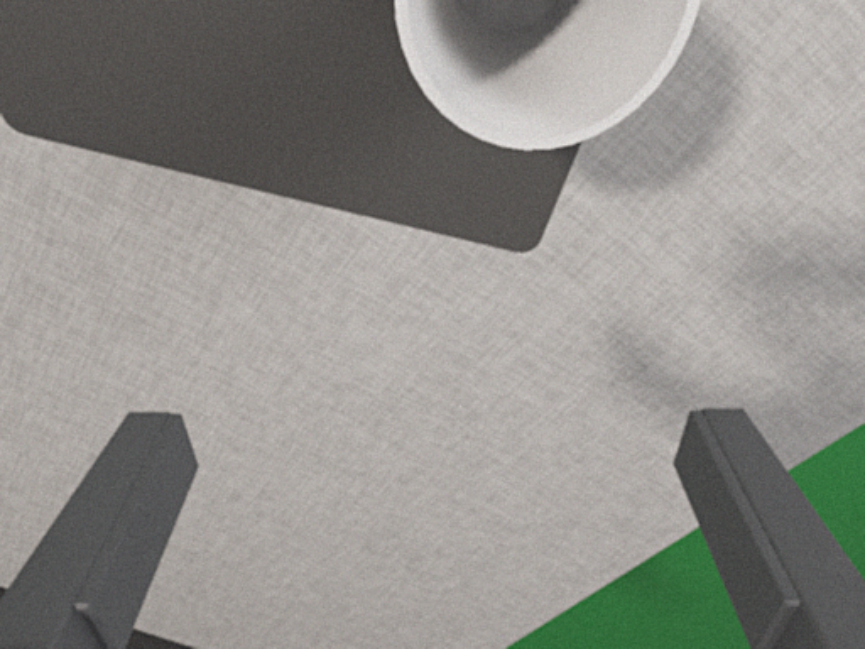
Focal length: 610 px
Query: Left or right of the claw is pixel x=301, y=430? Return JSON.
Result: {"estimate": "left"}
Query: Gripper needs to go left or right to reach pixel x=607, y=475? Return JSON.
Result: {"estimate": "right"}
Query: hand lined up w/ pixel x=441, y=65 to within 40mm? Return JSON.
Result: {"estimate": true}
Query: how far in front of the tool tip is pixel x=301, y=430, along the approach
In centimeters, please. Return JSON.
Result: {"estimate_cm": 21.1}
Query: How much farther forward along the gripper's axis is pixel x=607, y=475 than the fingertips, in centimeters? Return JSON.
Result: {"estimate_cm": 21.1}
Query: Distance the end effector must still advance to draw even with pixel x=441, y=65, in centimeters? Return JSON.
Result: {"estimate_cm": 12.9}
